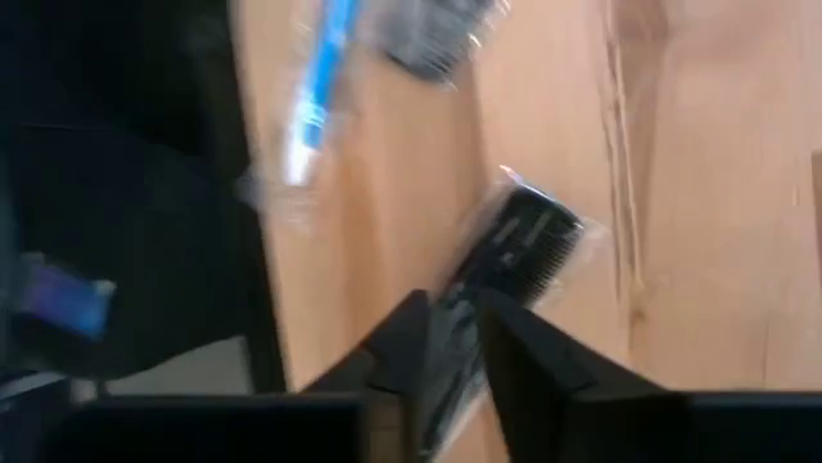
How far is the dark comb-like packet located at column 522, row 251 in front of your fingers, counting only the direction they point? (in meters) about 0.024 m
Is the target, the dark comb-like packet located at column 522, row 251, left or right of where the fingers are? right
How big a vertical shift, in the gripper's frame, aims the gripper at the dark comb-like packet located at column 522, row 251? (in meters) up: 0.004 m
